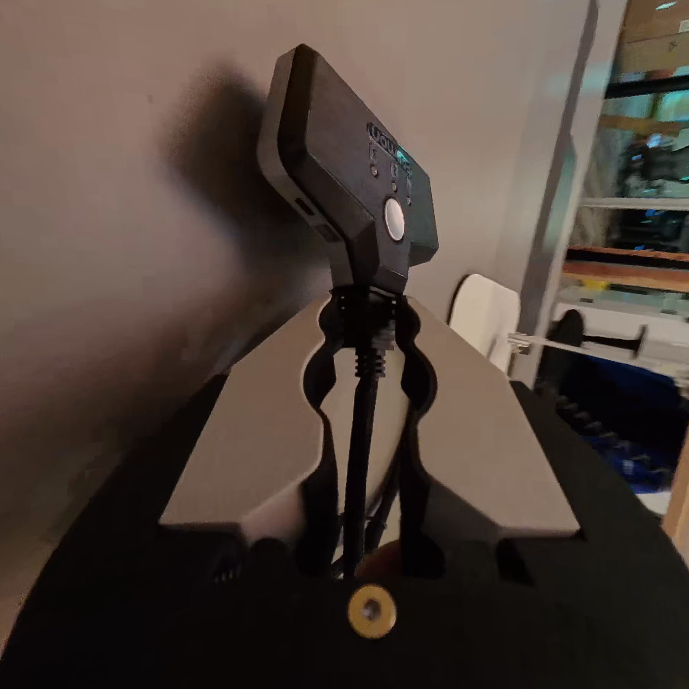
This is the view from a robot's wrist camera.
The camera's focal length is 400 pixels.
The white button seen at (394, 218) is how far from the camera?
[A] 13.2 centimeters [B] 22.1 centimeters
A
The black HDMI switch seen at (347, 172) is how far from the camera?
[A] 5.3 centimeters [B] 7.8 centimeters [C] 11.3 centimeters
C
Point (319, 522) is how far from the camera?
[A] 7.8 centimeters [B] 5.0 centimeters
A
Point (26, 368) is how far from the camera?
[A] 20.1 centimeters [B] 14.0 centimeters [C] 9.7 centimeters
C
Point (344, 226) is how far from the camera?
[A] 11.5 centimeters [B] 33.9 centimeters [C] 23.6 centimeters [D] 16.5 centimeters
A
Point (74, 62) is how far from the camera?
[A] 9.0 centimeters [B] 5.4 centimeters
A
